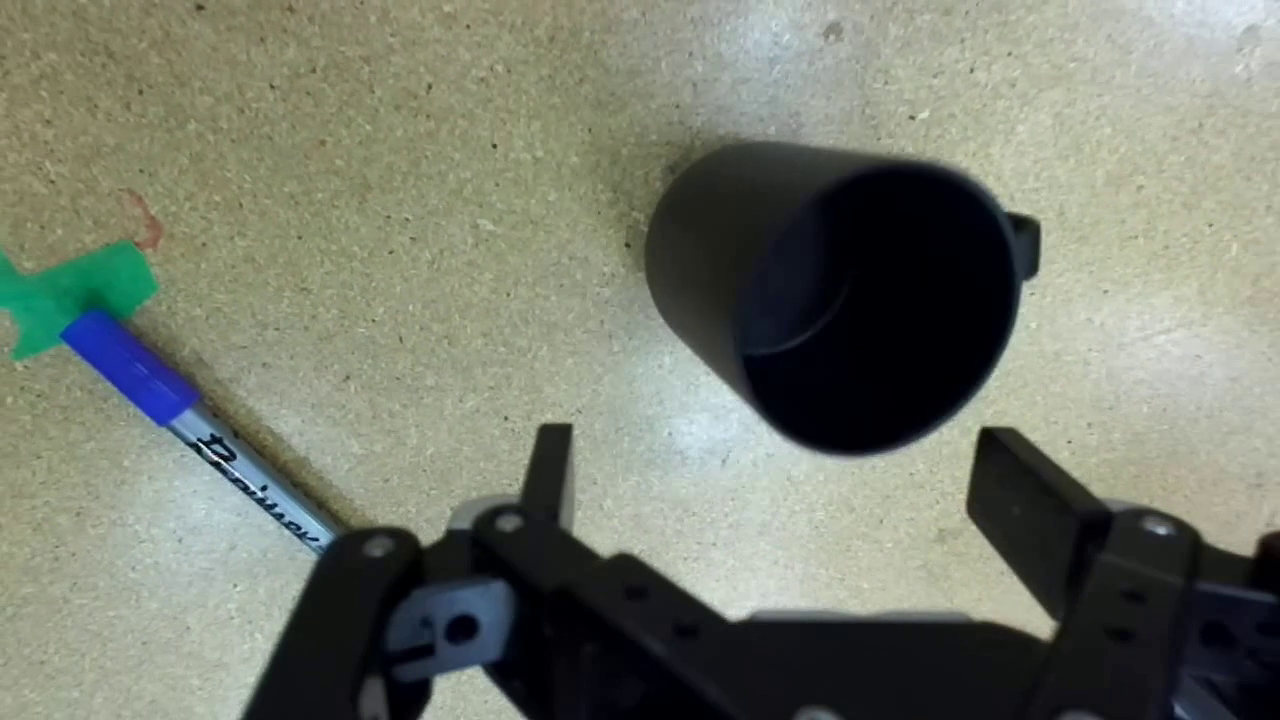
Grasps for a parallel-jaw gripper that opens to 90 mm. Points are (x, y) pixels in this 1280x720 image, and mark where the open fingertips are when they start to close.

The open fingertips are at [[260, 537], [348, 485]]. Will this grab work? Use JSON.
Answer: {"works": false, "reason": "off_balance"}

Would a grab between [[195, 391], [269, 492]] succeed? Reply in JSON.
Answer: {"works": false, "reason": "too_narrow"}

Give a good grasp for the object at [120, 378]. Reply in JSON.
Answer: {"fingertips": [[180, 454], [252, 401]]}

